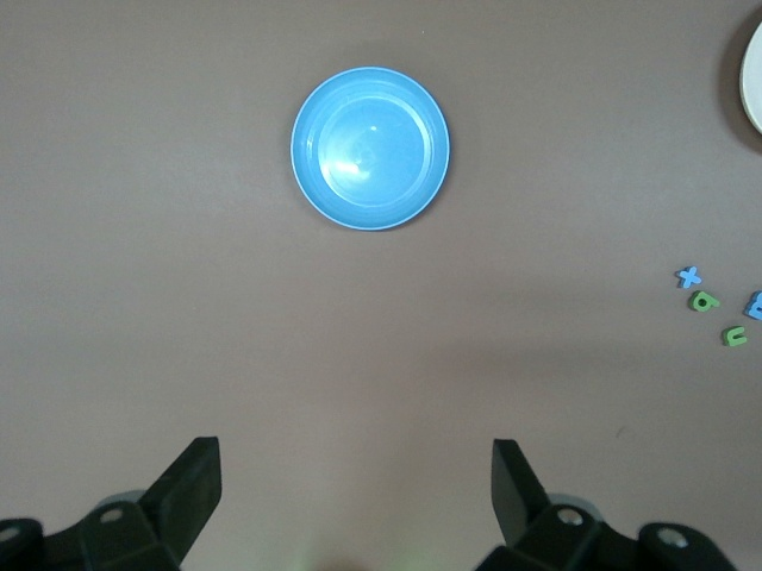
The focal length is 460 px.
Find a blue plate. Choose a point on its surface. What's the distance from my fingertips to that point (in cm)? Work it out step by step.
Where the fingertips would meet: at (355, 464), depth ~ 16.4 cm
Blue plate: at (369, 139), depth ~ 59.3 cm
Forward = object depth - fingertip depth = 59.3 - 16.4 = 42.9 cm
Right of the fingertips ~ -0.9 cm
Down from the fingertips ~ -25.7 cm
Straight-line distance = sqrt(forward**2 + right**2 + down**2) = sqrt(42.9**2 + (-0.9)**2 + (-25.7)**2) = 50.0 cm
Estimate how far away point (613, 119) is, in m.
0.586
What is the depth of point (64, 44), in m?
0.593
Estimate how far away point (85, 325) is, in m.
0.648
